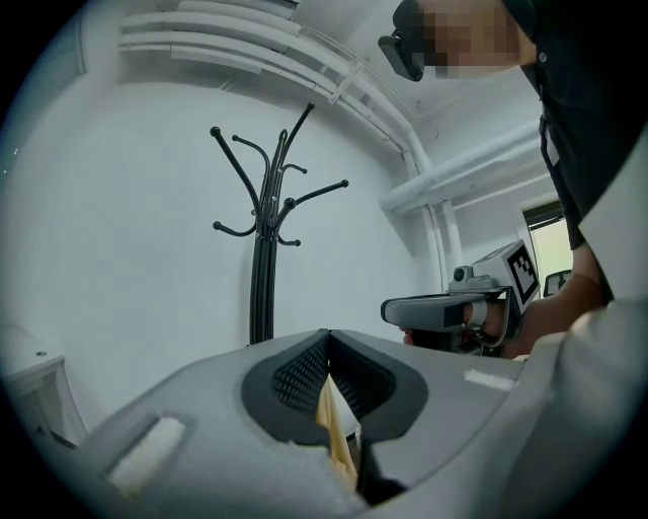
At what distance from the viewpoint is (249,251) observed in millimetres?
682

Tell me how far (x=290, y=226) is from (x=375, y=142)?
1878 millimetres

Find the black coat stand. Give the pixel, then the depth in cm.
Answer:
(265, 244), 32.4 cm

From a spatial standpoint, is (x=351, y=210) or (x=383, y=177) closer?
(x=351, y=210)

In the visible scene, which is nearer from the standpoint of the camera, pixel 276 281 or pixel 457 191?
pixel 276 281

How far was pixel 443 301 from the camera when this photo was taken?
0.118 m

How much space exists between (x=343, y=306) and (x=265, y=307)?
0.698 metres

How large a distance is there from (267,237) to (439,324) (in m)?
0.336

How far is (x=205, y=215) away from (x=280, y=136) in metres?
0.493

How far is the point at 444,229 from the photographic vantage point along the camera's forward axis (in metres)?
1.222

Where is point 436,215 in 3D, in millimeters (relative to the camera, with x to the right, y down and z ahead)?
(1048, -385, 1270)

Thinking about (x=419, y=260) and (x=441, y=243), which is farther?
(x=419, y=260)

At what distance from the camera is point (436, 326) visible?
0.380 ft

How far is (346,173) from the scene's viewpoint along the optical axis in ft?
4.054

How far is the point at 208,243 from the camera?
1.897ft

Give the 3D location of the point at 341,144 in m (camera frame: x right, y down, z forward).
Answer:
(0.132, -1.096, 1.313)

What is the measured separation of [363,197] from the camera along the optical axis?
129.5cm

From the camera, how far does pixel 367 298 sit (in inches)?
41.36
